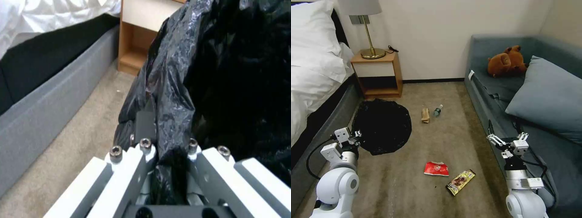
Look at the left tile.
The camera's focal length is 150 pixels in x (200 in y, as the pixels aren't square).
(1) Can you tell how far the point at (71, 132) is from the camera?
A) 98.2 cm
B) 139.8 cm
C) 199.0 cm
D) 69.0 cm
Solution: D
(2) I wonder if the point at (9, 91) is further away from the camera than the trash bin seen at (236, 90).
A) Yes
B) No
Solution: A
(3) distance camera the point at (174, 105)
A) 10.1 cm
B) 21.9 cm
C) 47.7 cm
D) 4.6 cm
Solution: A
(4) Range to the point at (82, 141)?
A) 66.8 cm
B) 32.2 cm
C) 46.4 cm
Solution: A
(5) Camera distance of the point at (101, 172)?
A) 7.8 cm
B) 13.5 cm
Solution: A
